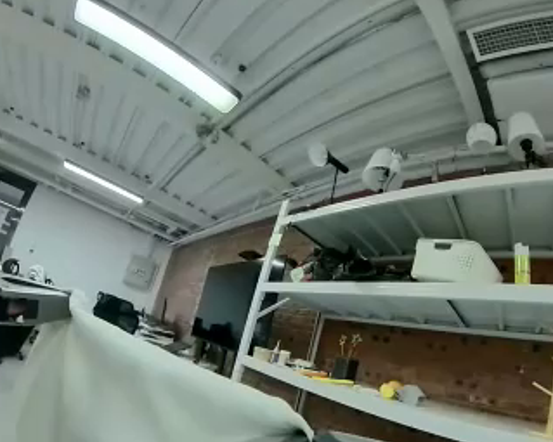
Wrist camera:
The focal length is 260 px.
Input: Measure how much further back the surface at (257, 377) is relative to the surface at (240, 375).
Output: Approximately 0.76 metres.
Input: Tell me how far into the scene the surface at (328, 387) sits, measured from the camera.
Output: Approximately 0.80 metres.
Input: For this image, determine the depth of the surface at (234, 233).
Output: Approximately 3.57 metres.
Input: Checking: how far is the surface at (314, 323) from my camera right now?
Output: Approximately 1.83 metres.
